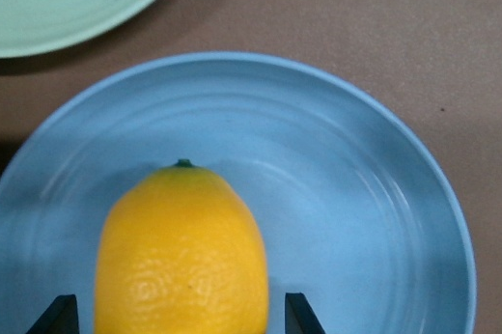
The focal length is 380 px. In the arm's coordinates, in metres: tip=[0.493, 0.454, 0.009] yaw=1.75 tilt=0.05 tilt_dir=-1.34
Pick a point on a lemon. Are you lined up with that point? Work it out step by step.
Lemon: at (181, 290)
Spot straight below the gripper: (181, 302)
Gap right in the image ≈ 0.006 m
Gap up in the image ≈ 0.029 m
Image right, in the arm's axes = (cos(yaw), sin(yaw)) = (cos(1.75), sin(1.75)) = (-0.178, 0.984)
Image up, in the arm's axes = (-sin(yaw), cos(yaw)) = (-0.984, -0.178)
Move = gap right × image right + gap up × image up = 0.006 × (-0.178, 0.984) + 0.029 × (-0.984, -0.178) = (-0.030, 0.001) m
Target = tip + move = (0.493, 0.454) + (-0.030, 0.001) = (0.463, 0.455) m
Distance to move = √((-0.030)² + 0.001²) = 0.030 m
Lined up (within 0.02 m)? 0.030 ≥ 0.02, so no
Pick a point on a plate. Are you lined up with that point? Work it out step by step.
Plate: at (354, 206)
Spot straight below the gripper: (181, 302)
Gap right in the image ≈ 0.073 m
Gap up in the image ≈ 0.044 m
Image right, in the arm's axes = (cos(yaw), sin(yaw)) = (cos(1.75), sin(1.75)) = (-0.178, 0.984)
Image up, in the arm's axes = (-sin(yaw), cos(yaw)) = (-0.984, -0.178)
Move = gap right × image right + gap up × image up = 0.073 × (-0.178, 0.984) + 0.044 × (-0.984, -0.178) = (-0.056, 0.064) m
Target = tip + move = (0.493, 0.454) + (-0.056, 0.064) = (0.437, 0.518) m
Distance to move = √((-0.056)² + 0.064²) = 0.085 m
Lined up (within 0.02 m)? 0.085 ≥ 0.02, so no
